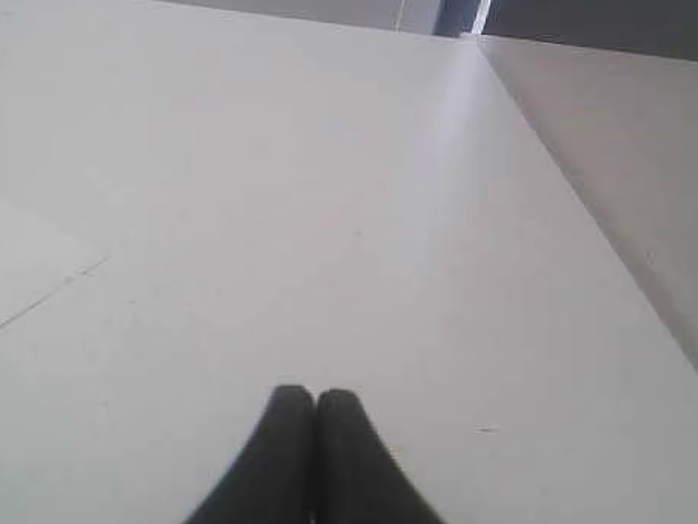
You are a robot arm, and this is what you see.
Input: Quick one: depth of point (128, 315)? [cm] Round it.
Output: It's 36 centimetres away.
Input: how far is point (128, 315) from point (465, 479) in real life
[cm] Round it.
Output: Somewhere around 17 centimetres.
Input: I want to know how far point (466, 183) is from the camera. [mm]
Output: Roughly 508 millimetres.
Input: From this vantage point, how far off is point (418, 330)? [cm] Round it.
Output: Maybe 38 centimetres.
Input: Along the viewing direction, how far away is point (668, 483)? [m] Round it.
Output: Looks like 0.33 metres.
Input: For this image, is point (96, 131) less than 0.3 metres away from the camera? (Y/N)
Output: N
